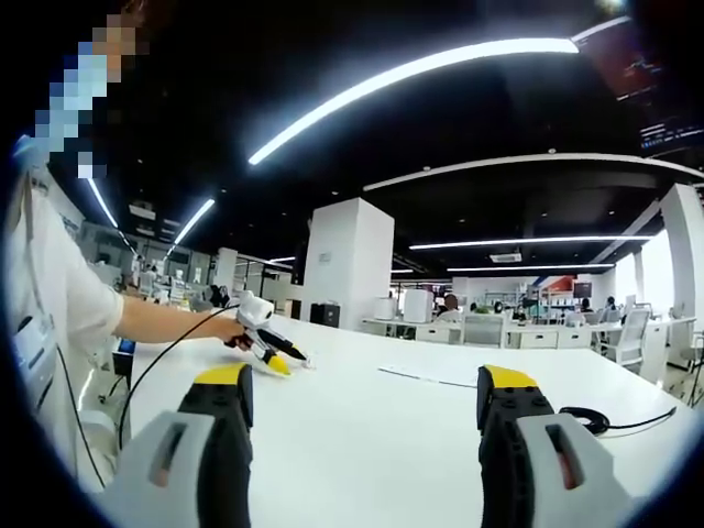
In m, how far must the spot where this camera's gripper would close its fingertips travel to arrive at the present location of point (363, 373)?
0.454

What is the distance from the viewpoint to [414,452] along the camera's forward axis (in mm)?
197

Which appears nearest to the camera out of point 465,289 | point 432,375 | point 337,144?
point 432,375

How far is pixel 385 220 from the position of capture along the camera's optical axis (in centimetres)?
400.9

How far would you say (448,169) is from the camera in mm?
2633

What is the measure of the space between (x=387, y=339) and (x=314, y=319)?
2164mm

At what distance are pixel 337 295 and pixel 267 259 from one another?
2.641m

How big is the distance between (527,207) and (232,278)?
654.3 cm

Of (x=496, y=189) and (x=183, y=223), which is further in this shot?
(x=183, y=223)

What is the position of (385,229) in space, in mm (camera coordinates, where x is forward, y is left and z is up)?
(3990, -370, 681)

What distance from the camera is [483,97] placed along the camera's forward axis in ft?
5.088

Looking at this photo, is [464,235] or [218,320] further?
[464,235]

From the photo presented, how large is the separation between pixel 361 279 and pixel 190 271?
4694 millimetres

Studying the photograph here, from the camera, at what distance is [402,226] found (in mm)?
4602

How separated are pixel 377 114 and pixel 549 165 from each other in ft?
7.513

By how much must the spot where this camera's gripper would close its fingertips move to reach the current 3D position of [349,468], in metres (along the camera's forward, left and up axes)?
(0.038, 0.026, -0.142)

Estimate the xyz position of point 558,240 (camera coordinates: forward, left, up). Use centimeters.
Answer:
(372.9, -423.1, 61.6)

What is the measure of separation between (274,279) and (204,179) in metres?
2.682

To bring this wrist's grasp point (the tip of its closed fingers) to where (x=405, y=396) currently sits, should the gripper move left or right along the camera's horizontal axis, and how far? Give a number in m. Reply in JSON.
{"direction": "right", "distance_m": 0.067}

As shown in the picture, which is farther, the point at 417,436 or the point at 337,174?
the point at 337,174

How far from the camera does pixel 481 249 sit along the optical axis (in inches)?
192.61

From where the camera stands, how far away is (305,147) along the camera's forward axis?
260.8 centimetres

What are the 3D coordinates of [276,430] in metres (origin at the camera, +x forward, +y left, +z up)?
(0.218, 0.107, -0.198)

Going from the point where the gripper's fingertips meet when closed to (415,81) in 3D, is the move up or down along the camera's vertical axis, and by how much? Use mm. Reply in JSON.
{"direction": "up", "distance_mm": 1765}

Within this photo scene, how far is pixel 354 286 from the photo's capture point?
3304 mm

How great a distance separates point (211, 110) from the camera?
1.777 m

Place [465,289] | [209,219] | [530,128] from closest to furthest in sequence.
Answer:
1. [530,128]
2. [209,219]
3. [465,289]
